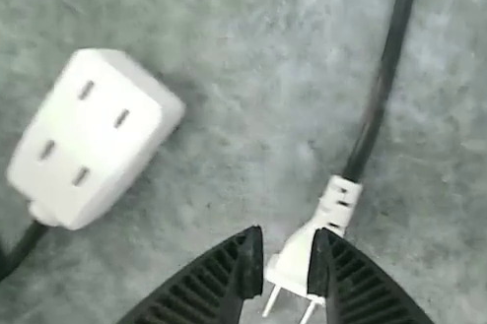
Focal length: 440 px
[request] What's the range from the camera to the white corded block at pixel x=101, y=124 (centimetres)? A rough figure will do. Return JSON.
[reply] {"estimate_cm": 12}
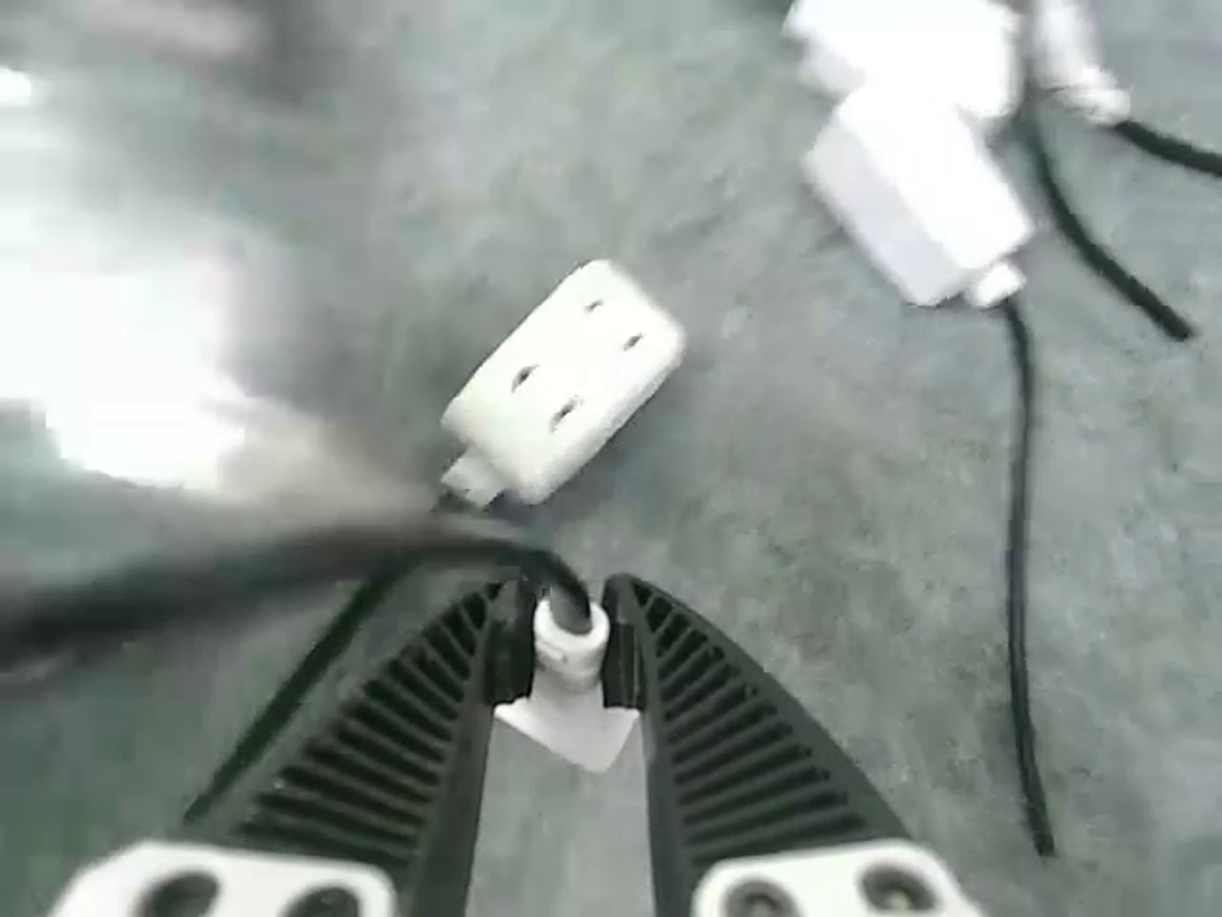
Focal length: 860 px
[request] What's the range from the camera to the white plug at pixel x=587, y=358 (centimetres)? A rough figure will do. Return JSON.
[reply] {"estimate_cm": 19}
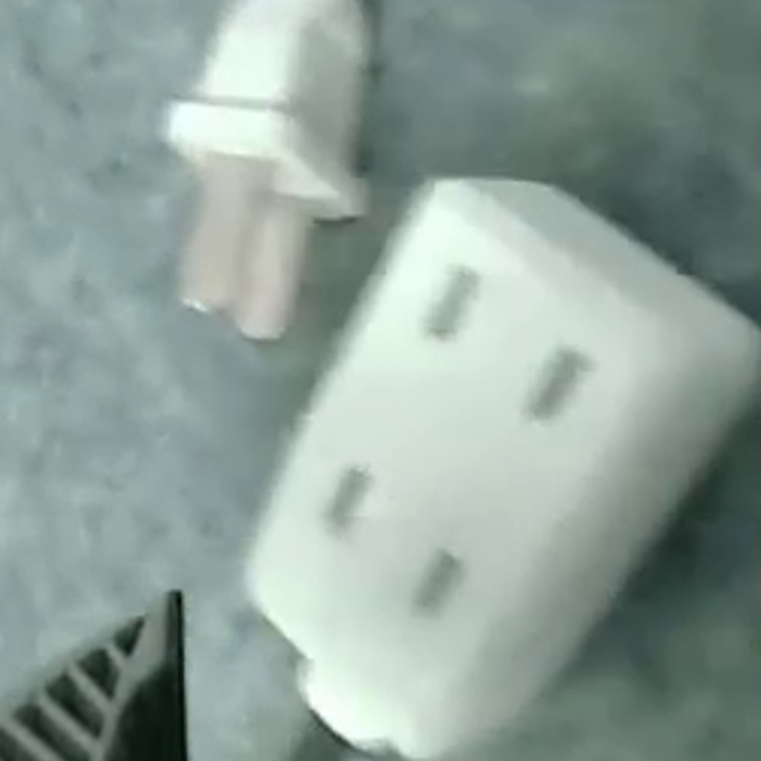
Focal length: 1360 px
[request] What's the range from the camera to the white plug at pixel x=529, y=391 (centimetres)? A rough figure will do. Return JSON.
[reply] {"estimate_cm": 12}
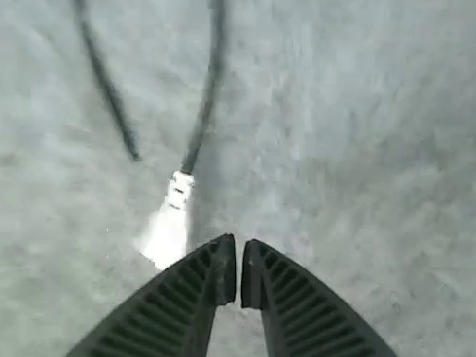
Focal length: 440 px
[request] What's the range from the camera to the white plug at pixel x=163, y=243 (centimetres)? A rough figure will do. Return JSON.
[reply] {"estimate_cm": 21}
